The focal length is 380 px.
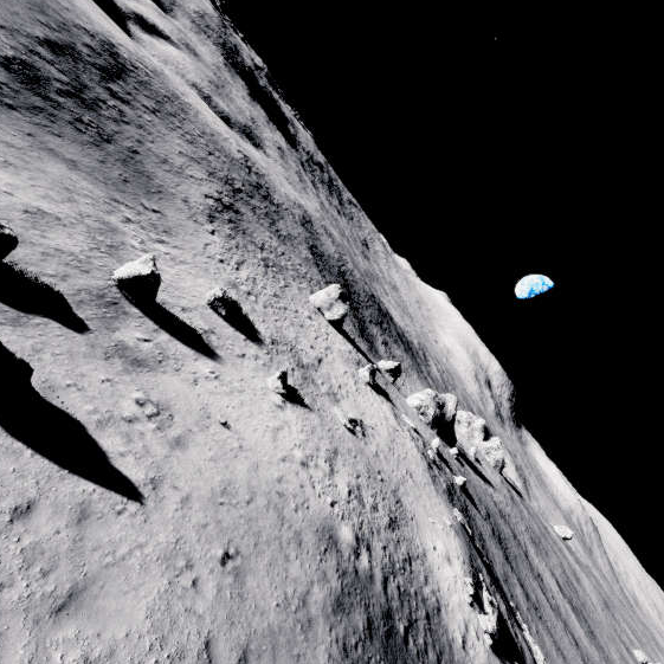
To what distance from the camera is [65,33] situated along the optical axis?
1535 inches

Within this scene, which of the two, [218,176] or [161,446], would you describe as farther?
[218,176]

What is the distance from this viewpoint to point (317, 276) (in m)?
72.3

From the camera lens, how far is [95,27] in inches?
1849

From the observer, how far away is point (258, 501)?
13745 millimetres

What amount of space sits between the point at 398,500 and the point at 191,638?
19907 mm

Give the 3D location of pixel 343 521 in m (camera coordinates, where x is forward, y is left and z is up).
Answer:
(17.79, -0.57, -8.95)

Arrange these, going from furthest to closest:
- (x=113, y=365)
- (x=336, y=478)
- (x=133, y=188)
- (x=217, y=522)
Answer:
(x=133, y=188)
(x=336, y=478)
(x=113, y=365)
(x=217, y=522)

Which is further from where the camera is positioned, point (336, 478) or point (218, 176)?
point (218, 176)

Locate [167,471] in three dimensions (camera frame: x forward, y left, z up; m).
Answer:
(11.42, 4.90, -4.18)

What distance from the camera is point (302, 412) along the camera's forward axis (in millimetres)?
25057

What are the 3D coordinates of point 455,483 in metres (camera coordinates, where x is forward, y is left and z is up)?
(45.56, -15.03, -18.50)

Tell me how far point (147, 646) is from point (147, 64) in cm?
7155

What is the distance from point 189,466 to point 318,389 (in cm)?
1965

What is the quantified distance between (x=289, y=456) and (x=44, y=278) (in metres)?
12.8

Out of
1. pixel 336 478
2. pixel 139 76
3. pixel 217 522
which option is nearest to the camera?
pixel 217 522

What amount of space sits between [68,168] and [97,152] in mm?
6030

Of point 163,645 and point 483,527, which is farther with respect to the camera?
point 483,527

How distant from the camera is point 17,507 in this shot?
7567mm

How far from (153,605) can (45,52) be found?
44354 mm

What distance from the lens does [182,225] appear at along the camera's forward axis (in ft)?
123

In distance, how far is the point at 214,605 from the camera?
921 cm

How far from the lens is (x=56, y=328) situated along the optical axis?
13.2 m
